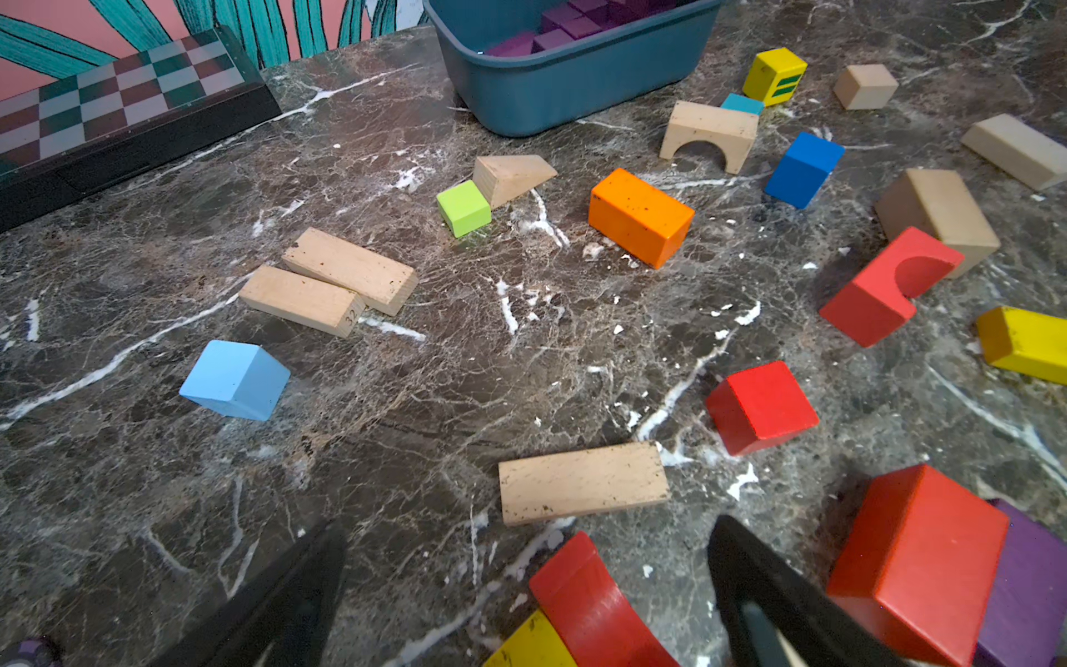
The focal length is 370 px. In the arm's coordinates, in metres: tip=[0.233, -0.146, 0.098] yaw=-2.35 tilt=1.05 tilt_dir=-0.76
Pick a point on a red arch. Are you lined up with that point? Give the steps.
Red arch: at (588, 601)
Going straight down, the gripper lands at: (533, 558)
Gap right in the picture: about 0.022 m
Gap up in the picture: about -0.015 m
Picture right, in the arm's axes = (cos(yaw), sin(yaw)) = (cos(-2.35), sin(-2.35)) = (-0.703, -0.711)
Picture up, in the arm's axes = (-sin(yaw), cos(yaw)) = (0.711, -0.703)
Move = gap right * picture right + gap up * picture up = 0.022 * (-0.703, -0.711) + (-0.015) * (0.711, -0.703) = (-0.026, -0.005) m
New position = tip + move = (0.233, -0.146) + (-0.026, -0.005) = (0.207, -0.151) m
Length of the move = sqrt((-0.026)^2 + (-0.005)^2) = 0.026 m
Lined up (within 0.02 m)? 0.026 >= 0.02, so no
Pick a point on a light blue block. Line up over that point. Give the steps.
Light blue block: at (237, 377)
Going straight down, the gripper lands at: (533, 558)
Gap right in the picture: about -0.147 m
Gap up in the picture: about 0.073 m
Picture right, in the arm's axes = (cos(yaw), sin(yaw)) = (cos(-2.35), sin(-2.35)) = (-0.703, -0.711)
Picture up, in the arm's axes = (-sin(yaw), cos(yaw)) = (0.711, -0.703)
Move = gap right * picture right + gap up * picture up = -0.147 * (-0.703, -0.711) + 0.073 * (0.711, -0.703) = (0.155, 0.053) m
New position = tip + move = (0.233, -0.146) + (0.155, 0.053) = (0.388, -0.093) m
Length of the move = sqrt(0.155^2 + 0.053^2) = 0.164 m
Lined up before moving (within 0.02 m)? 0.164 >= 0.02, so no
